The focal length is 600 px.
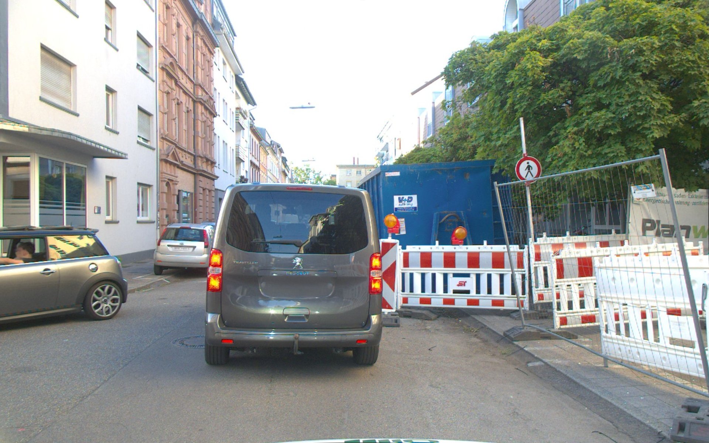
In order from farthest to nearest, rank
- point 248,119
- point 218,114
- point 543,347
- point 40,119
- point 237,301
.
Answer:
1. point 248,119
2. point 218,114
3. point 40,119
4. point 543,347
5. point 237,301

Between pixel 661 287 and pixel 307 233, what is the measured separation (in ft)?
10.9

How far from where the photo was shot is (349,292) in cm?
591

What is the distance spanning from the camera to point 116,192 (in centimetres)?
2034

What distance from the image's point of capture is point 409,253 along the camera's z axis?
32.9ft

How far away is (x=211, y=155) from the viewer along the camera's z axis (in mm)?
36395

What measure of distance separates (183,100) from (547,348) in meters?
26.3

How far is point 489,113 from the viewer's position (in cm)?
1125

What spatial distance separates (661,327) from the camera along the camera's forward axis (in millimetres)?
5457

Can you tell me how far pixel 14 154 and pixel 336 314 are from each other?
39.8 ft

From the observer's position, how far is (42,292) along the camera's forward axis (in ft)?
27.7

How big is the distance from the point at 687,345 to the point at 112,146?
1863 cm

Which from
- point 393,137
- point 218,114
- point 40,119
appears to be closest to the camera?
point 40,119

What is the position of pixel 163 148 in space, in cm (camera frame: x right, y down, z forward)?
(-853, -288, 2581)

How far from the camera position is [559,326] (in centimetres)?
779

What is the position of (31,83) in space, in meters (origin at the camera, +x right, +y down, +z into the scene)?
(-7.90, -3.07, 14.32)

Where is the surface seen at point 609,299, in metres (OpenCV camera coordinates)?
(2.39, 0.74, 5.70)

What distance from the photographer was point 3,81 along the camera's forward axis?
13.0m

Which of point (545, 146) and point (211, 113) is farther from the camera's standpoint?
point (211, 113)

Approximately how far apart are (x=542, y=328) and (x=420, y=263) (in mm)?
2803

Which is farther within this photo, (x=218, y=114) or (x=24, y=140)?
(x=218, y=114)

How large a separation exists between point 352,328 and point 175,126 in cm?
2446

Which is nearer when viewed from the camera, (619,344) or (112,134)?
(619,344)
